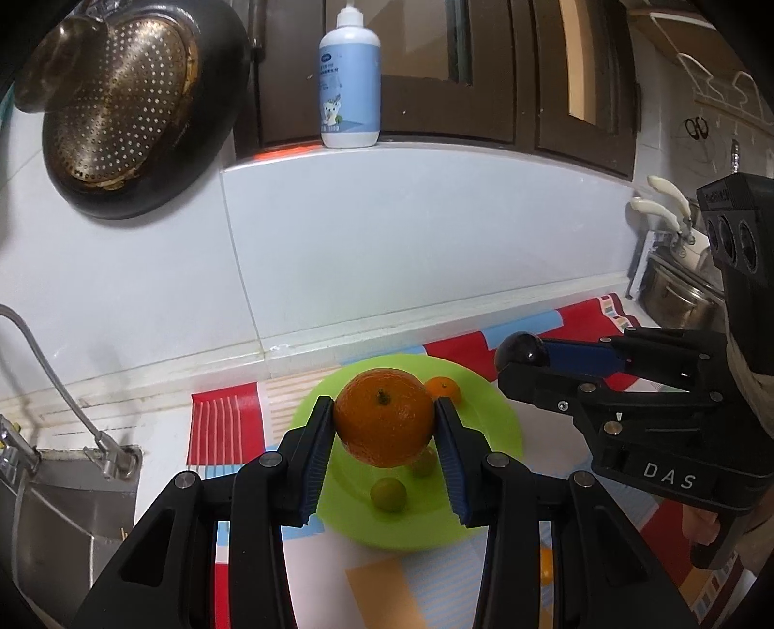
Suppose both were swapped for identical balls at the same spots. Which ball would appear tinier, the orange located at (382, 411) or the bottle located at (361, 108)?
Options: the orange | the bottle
the bottle

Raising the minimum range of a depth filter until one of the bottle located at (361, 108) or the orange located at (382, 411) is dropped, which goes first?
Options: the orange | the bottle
the orange

